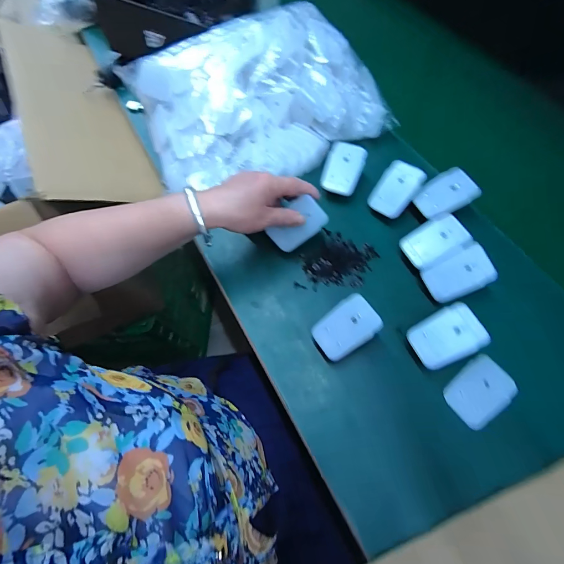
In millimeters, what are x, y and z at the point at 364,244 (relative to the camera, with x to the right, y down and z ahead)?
(110, -50, 414)

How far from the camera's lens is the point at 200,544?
0.698 feet

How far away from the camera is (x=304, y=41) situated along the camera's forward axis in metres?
0.45

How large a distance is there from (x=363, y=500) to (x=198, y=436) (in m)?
0.17

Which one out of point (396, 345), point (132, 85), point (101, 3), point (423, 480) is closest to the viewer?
point (423, 480)

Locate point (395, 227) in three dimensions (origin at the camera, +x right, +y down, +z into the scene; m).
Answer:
(0.151, -0.072, 0.417)

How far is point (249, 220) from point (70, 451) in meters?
0.24

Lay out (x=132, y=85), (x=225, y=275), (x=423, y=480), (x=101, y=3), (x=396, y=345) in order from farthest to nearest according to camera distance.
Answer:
1. (x=101, y=3)
2. (x=132, y=85)
3. (x=225, y=275)
4. (x=396, y=345)
5. (x=423, y=480)

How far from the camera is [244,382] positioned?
487mm

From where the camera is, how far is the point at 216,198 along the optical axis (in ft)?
1.04

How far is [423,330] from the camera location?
0.34m

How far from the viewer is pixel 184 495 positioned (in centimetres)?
23.0

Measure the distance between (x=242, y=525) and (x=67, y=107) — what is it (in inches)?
28.69

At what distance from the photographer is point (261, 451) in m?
0.39

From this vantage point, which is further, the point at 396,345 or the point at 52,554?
the point at 396,345

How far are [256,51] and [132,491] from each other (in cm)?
51.6

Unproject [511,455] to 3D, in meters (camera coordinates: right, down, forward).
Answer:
(0.218, 0.165, 0.297)

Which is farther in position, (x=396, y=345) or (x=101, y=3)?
(x=101, y=3)

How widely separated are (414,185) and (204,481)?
1.307ft

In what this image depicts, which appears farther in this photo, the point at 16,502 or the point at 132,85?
the point at 132,85

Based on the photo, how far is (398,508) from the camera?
0.29m

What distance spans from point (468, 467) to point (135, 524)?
0.954ft

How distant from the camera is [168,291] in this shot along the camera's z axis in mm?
831
